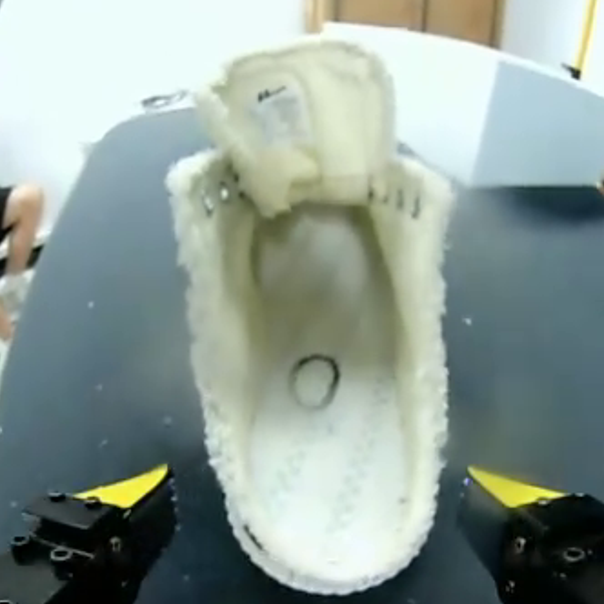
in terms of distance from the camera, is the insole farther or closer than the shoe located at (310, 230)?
closer
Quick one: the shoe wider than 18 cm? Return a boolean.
false
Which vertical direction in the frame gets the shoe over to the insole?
down
